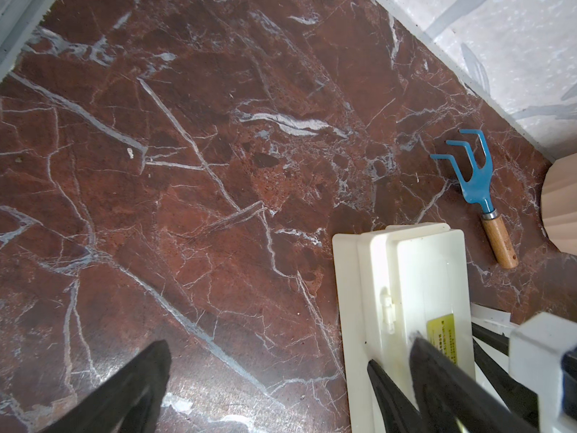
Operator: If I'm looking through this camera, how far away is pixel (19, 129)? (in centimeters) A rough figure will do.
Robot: Its depth is about 19 centimeters.
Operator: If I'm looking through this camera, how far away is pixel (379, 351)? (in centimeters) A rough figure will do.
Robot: Its depth is about 20 centimeters.
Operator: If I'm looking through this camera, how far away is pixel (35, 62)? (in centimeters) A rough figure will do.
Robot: Its depth is about 19 centimeters.
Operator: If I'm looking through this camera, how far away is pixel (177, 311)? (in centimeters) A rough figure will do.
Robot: Its depth is about 22 centimeters.
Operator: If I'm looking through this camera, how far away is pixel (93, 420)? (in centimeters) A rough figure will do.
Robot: Its depth is about 6 centimeters.
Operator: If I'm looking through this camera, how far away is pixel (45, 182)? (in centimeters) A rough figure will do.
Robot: Its depth is about 19 centimeters.
